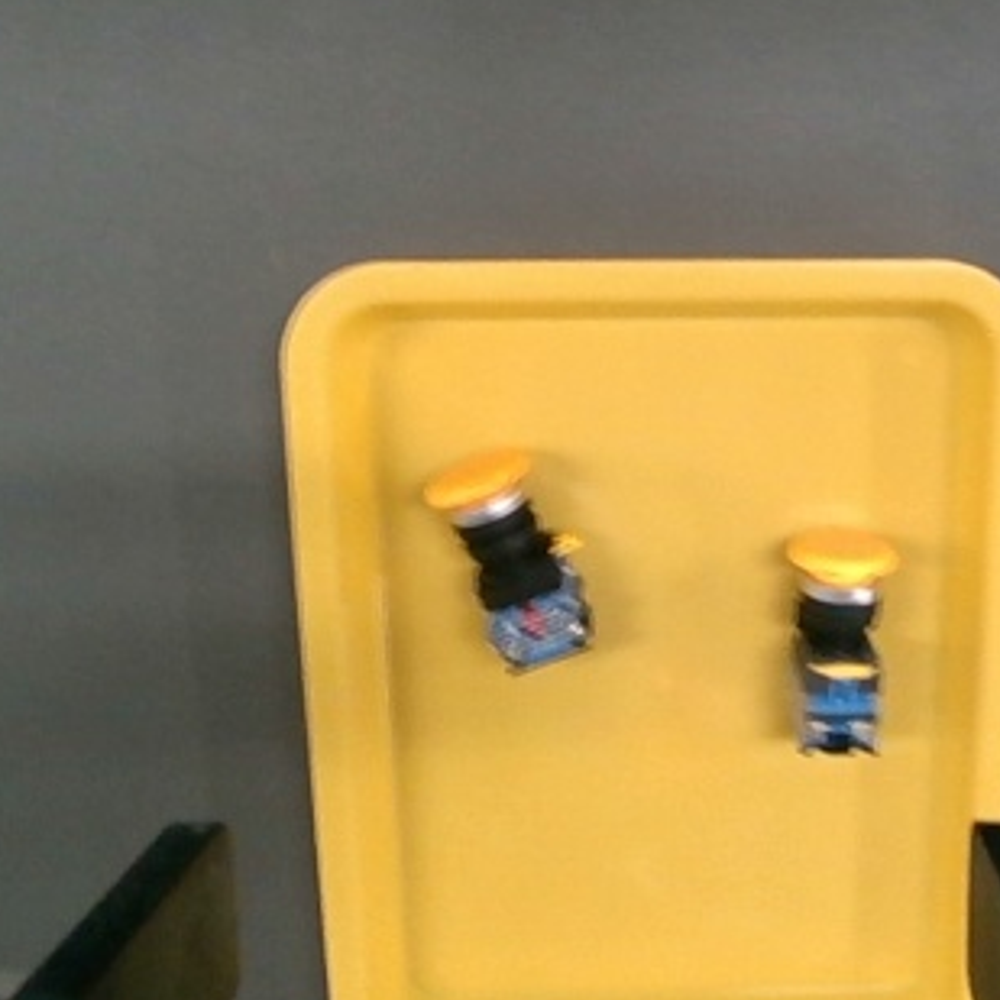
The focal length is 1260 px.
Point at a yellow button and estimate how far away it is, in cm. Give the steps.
Pixel: (849, 558)
Opposite edges: (791, 558), (898, 558)
Size in the image = 898 − 791 = 107 px
Real size ≈ 3.9 cm
Depth = focal length × real size / size in the image = 1260 × 3.9 / 107 = 45.9 cm
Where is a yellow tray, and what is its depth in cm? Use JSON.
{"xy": [597, 888], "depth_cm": 51.6}
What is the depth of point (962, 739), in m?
0.49
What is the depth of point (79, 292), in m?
0.46
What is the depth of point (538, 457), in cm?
47.7
